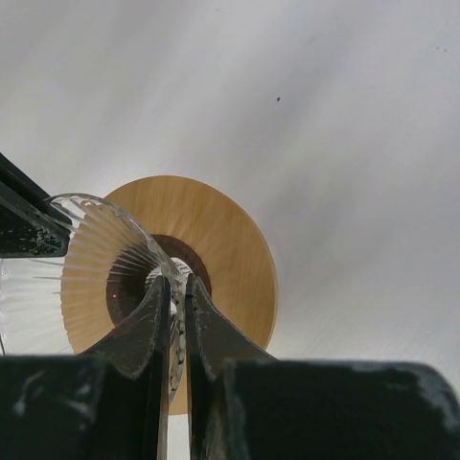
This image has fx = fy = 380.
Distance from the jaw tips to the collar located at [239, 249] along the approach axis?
0.9 in.
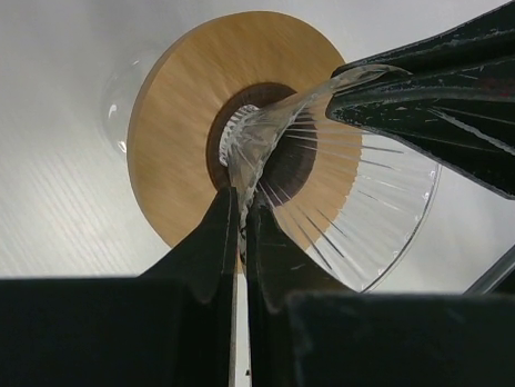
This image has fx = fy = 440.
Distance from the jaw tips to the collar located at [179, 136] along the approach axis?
1.3 in.
